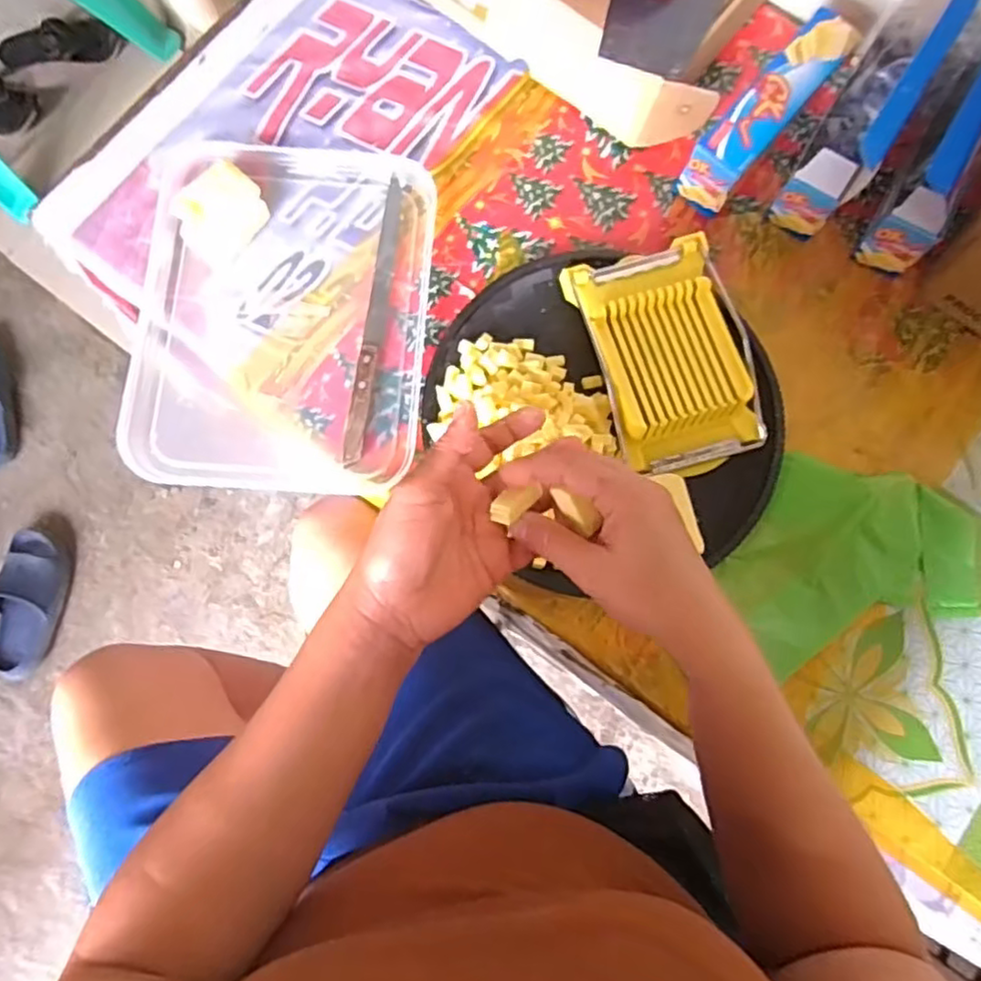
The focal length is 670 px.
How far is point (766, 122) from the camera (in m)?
0.571
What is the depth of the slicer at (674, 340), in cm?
56.6
